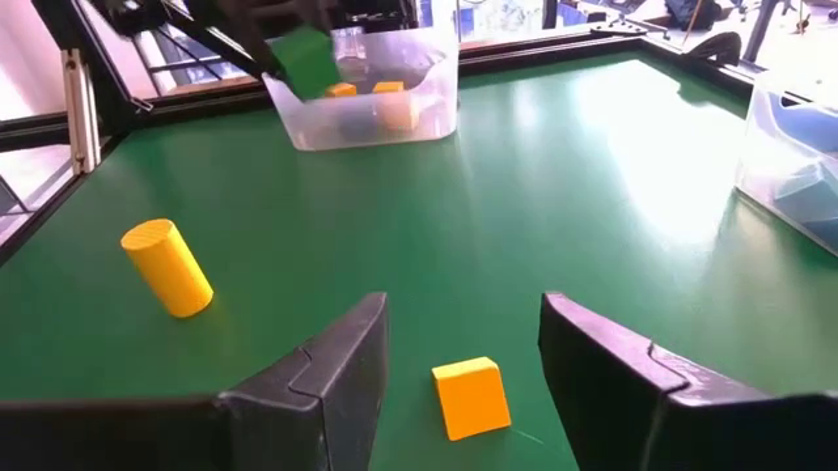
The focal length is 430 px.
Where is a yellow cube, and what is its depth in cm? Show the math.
Location: (469, 385)
Endpoints: (463, 361), (481, 433)
Size in pixels = sqrt((481 - 463)^2 + (433 - 361)^2) = 74 px
True size: about 3.3 cm
Depth = focal length * true size / size in pixels = 430 * 3.3 / 74 = 19.2 cm
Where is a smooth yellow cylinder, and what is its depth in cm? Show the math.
Location: (155, 247)
Endpoints: (140, 223), (198, 310)
Size in pixels = sqrt((198 - 140)^2 + (310 - 223)^2) = 105 px
True size: about 6.5 cm
Depth = focal length * true size / size in pixels = 430 * 6.5 / 105 = 26.6 cm
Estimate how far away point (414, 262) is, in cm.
30.2
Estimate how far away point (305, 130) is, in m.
0.437
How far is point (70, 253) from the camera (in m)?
0.350
